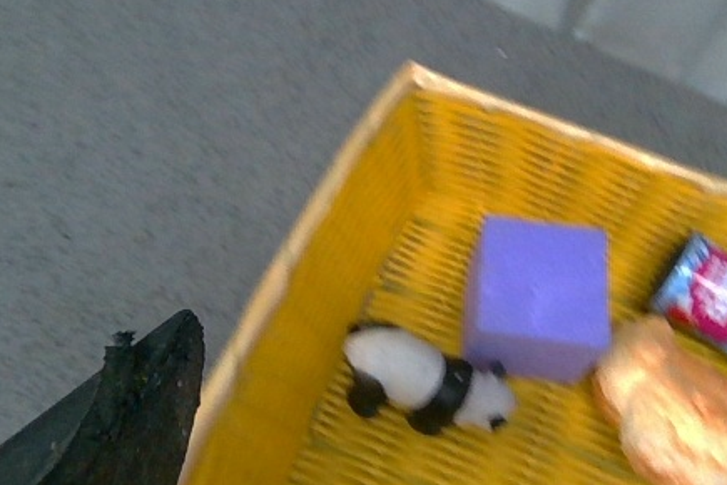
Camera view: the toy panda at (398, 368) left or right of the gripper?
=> Left.
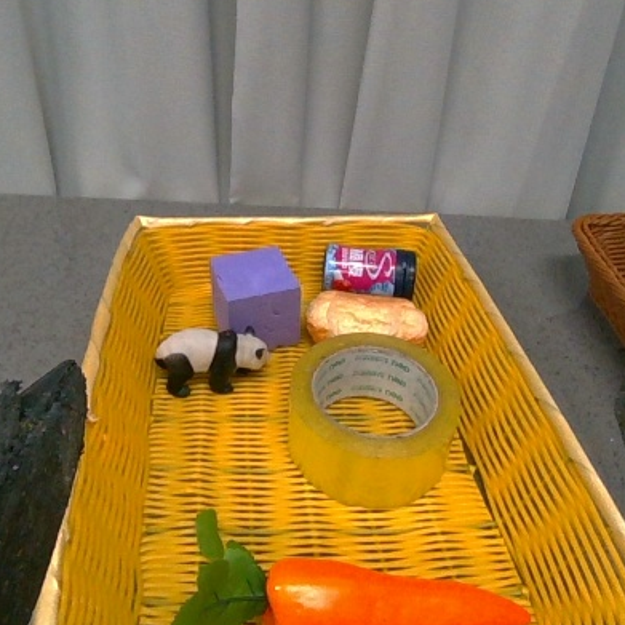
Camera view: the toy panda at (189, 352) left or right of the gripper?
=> Left.
